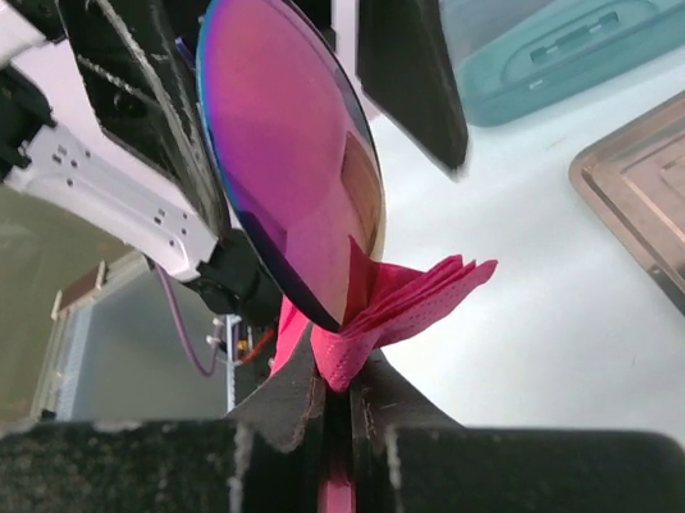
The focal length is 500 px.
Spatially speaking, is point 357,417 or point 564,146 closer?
point 357,417

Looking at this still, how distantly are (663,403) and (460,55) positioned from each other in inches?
21.27

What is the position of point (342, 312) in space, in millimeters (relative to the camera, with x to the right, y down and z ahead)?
(0, 10, 92)

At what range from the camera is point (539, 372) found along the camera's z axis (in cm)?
43.6

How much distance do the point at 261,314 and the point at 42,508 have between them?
0.594 metres

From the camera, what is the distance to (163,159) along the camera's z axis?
0.516ft

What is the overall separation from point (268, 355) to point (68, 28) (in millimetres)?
497

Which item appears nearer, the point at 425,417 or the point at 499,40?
the point at 425,417

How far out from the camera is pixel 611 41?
1.729 feet

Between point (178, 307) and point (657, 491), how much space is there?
81.4cm

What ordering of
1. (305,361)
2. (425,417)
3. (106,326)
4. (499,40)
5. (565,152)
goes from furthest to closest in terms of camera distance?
(106,326) → (499,40) → (565,152) → (305,361) → (425,417)

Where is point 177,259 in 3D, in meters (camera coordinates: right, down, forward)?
(-0.176, 0.003, 0.534)

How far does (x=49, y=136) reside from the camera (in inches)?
18.02

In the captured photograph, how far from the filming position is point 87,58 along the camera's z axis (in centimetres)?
16.5

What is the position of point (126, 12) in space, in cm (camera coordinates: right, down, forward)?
(-5.8, -6.6, 13.6)

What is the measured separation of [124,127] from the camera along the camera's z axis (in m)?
0.168

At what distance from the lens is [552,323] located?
1.488 ft

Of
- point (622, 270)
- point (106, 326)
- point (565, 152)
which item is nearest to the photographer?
point (622, 270)

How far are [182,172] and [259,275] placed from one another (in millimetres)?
464

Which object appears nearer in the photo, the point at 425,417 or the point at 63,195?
the point at 425,417

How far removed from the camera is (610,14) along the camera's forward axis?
613mm

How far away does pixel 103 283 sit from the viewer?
0.991 metres

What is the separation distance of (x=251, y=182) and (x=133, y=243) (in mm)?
493
